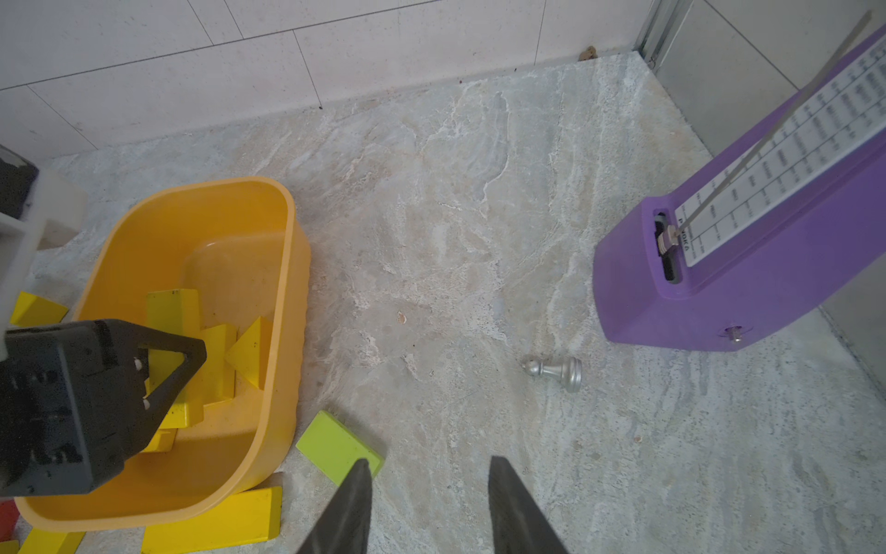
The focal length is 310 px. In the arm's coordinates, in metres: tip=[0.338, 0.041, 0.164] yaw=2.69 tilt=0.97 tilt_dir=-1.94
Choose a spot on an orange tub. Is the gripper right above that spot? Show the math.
Orange tub: pixel (213, 237)
Where the gripper would land: (455, 473)
Offset right in the image ~ -0.245 m
Offset up in the image ~ 0.199 m
Image right, in the arm's axes = (cos(yaw), sin(yaw)) = (cos(2.69), sin(2.69)) = (-0.900, 0.436)
Image up, in the arm's axes = (-sin(yaw), cos(yaw)) = (-0.436, -0.900)
Move = offset right * image right + offset up * image up = -0.245 * (-0.900, 0.436) + 0.199 * (-0.436, -0.900) = (0.134, -0.286) m
Target = tip + move = (0.338, 0.041) + (0.134, -0.286) = (0.472, -0.245) m
Distance to move = sqrt(0.134**2 + (-0.286)**2) = 0.316 m
Lined up (within 0.02 m)? 0.316 >= 0.02, so no
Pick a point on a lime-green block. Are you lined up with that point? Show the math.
Lime-green block: pixel (327, 443)
Where the gripper would land: (455, 473)
Offset right in the image ~ -0.093 m
Offset up in the image ~ 0.017 m
Image right, in the arm's axes = (cos(yaw), sin(yaw)) = (cos(2.69), sin(2.69)) = (-0.900, 0.436)
Image up, in the arm's axes = (-sin(yaw), cos(yaw)) = (-0.436, -0.900)
Move = offset right * image right + offset up * image up = -0.093 * (-0.900, 0.436) + 0.017 * (-0.436, -0.900) = (0.076, -0.056) m
Target = tip + move = (0.338, 0.041) + (0.076, -0.056) = (0.414, -0.015) m
Distance to move = sqrt(0.076**2 + (-0.056)**2) = 0.094 m
Lined up (within 0.02 m)? 0.094 >= 0.02, so no
